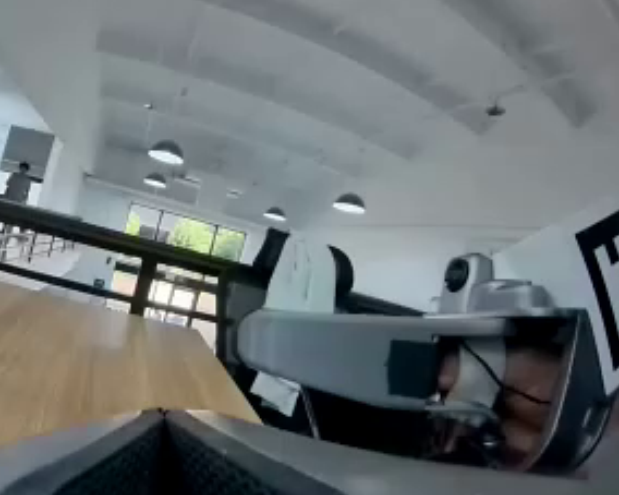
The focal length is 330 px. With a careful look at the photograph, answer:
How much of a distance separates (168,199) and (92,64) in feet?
10.662

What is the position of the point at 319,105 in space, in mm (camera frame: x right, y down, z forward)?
(249, -2190, 5198)

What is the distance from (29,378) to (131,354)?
0.957ft

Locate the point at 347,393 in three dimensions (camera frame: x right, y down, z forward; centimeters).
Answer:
(1.7, 5.4, 12.6)

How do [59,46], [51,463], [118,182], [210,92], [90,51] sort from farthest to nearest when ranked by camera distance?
[118,182] → [210,92] → [90,51] → [59,46] → [51,463]

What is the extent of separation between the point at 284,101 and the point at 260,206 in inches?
105.67

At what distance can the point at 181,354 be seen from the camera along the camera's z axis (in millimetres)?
786

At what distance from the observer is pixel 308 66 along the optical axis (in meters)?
4.298

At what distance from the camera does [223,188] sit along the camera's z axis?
6881 millimetres

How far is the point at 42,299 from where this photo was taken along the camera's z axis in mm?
742

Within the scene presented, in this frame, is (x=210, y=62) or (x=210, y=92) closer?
(x=210, y=62)

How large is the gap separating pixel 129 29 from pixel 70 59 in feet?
3.089

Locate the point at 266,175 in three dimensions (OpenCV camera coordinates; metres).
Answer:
(-0.848, -1.539, 7.086)

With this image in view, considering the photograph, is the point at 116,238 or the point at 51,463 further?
the point at 116,238

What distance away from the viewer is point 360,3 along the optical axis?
3192 millimetres

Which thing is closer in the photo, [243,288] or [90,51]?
[243,288]

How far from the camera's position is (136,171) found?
6.215m

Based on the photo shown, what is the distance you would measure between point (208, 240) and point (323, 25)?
4.780 metres

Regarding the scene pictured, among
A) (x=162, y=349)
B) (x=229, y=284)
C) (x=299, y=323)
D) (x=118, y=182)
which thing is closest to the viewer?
(x=299, y=323)

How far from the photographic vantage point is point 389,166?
7001mm

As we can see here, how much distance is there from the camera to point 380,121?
17.741ft

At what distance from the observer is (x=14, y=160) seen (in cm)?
380.3

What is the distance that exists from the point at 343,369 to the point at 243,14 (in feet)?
13.855
